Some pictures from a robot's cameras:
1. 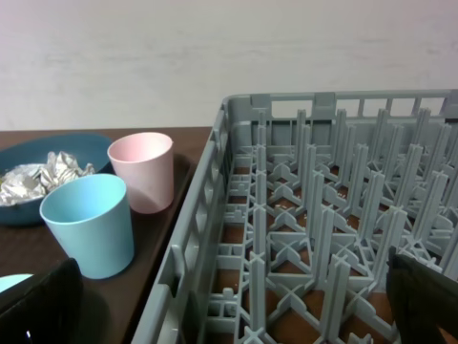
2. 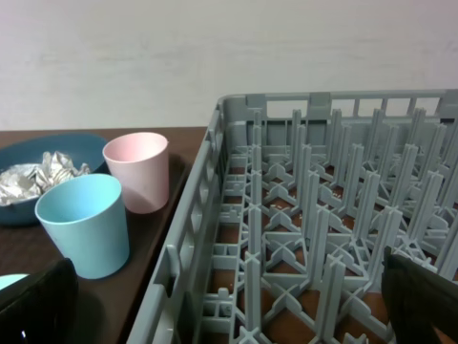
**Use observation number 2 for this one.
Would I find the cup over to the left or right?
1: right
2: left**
2

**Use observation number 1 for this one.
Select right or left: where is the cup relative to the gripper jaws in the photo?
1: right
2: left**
2

